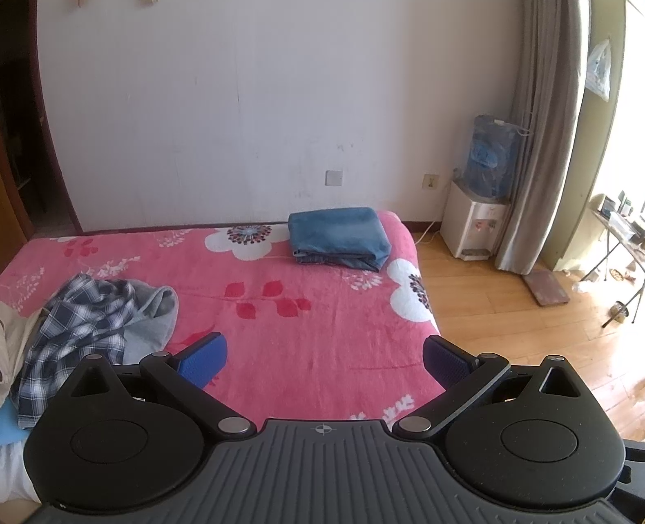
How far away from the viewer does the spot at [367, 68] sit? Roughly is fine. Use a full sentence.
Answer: The range from the camera to the spot at [367, 68] is 1148 millimetres.
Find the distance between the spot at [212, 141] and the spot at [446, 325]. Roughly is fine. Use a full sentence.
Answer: The estimated distance from the spot at [446, 325] to the spot at [212, 141] is 1380 millimetres.
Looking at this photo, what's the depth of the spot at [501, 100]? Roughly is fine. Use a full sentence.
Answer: The spot at [501, 100] has a depth from the camera of 1179 millimetres.
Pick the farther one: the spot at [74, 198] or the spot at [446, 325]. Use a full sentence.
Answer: Comparing the spot at [446, 325] and the spot at [74, 198], the more distant object is the spot at [74, 198].
